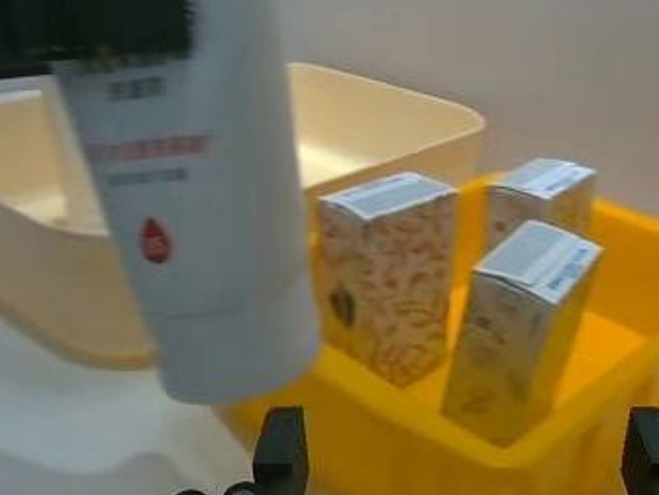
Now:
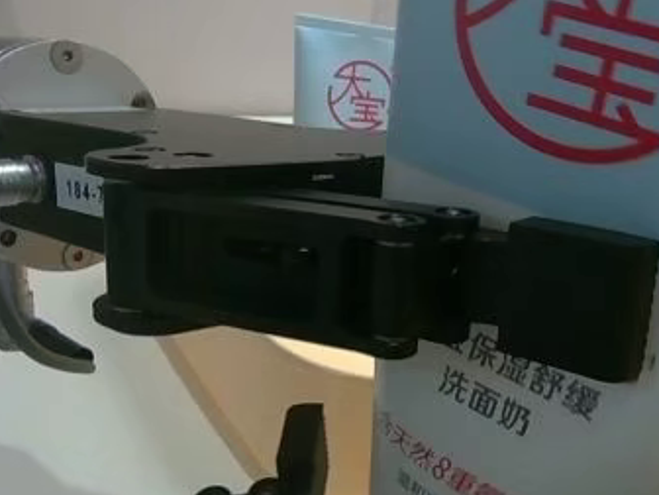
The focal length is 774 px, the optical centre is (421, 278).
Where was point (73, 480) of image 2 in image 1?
out of view
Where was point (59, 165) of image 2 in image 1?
out of view
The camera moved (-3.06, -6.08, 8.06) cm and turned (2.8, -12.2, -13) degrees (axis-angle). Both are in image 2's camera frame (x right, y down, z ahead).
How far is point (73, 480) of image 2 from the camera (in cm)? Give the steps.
Match in image 1: out of view, so can't triangulate
Estimated depth: about 32.6 cm
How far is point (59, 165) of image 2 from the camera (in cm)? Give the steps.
Match in image 1: out of view, so can't triangulate
Estimated depth: about 15.3 cm
